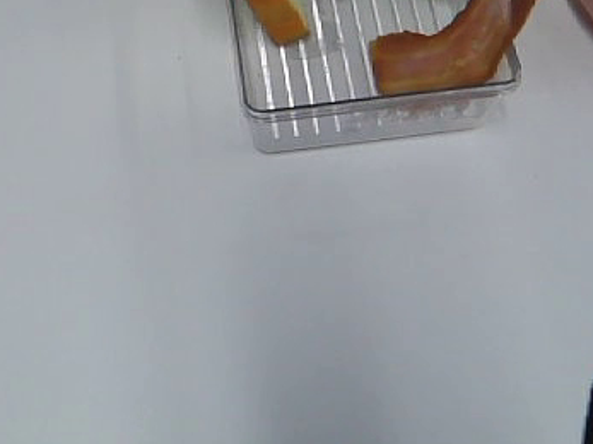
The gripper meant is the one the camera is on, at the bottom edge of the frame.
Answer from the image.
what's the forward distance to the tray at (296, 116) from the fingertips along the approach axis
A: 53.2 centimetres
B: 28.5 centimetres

B

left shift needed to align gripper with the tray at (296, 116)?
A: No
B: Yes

A

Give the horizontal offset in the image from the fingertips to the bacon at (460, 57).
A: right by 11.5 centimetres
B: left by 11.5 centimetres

A

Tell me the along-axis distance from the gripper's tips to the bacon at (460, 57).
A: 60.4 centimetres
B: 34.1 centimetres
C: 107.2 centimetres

B

